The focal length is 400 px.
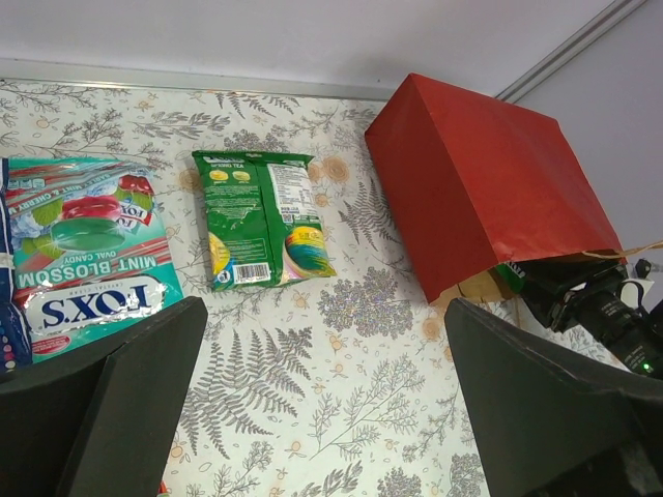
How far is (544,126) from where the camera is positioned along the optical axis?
600mm

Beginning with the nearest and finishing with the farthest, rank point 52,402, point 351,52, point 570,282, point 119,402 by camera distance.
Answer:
point 52,402 → point 119,402 → point 570,282 → point 351,52

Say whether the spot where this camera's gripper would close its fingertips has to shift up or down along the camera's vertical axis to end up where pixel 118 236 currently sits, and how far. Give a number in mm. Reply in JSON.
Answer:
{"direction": "up", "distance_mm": 33}

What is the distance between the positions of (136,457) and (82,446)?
2.4 centimetres

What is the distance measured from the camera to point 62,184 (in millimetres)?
332

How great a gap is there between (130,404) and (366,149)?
0.521 m

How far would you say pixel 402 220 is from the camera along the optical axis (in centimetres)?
51.7

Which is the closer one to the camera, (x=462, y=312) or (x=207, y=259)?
(x=462, y=312)

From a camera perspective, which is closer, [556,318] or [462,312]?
[462,312]

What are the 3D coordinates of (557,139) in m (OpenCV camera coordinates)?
(0.342, -0.176, 0.610)

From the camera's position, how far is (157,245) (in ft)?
1.174

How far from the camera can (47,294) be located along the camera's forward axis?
11.90 inches

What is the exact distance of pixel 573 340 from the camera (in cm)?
65.7

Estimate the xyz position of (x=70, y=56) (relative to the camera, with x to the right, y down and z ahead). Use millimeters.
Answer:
(-265, -199, 400)

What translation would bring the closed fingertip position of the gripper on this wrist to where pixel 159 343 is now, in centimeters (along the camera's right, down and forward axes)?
(-4.5, 0.6, -3.9)

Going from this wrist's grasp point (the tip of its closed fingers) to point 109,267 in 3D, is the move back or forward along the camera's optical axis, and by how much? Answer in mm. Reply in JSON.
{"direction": "forward", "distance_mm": 177}

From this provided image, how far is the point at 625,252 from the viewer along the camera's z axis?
21.00 inches

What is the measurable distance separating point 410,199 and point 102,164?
0.337 m

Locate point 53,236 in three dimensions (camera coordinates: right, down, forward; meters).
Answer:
(-0.221, -0.014, 0.313)

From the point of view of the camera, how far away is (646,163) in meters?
0.692

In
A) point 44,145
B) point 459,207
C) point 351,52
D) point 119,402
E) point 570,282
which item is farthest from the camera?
point 351,52

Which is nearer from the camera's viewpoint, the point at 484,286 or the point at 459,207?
the point at 459,207

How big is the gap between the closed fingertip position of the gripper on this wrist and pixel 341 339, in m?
0.299

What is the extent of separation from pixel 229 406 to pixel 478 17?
2.005 feet

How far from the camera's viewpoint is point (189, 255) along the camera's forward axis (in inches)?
15.32

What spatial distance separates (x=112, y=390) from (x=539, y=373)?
3.63 inches

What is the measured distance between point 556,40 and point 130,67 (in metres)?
0.720
